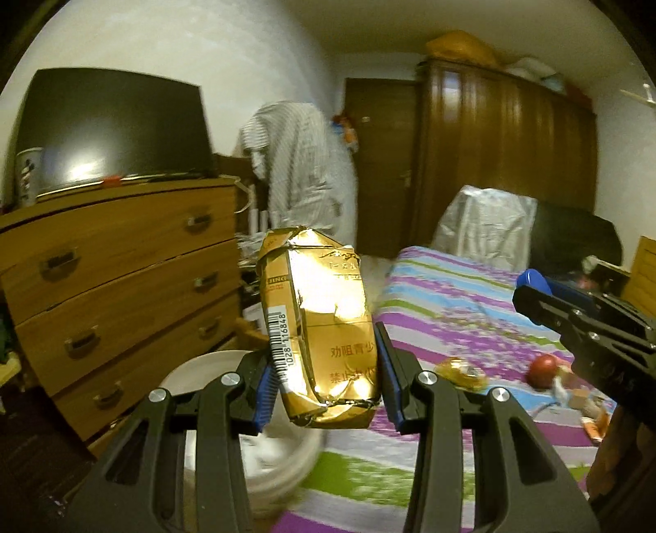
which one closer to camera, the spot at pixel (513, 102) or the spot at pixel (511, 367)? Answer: It looks like the spot at pixel (511, 367) is nearer.
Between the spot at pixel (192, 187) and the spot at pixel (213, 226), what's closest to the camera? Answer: the spot at pixel (192, 187)
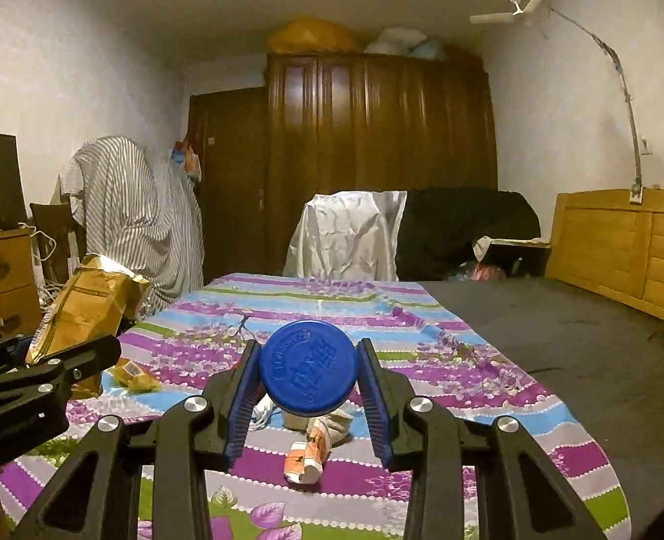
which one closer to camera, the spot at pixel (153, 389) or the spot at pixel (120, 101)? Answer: It looks like the spot at pixel (153, 389) is nearer.
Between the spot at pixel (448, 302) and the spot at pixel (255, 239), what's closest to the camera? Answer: the spot at pixel (448, 302)
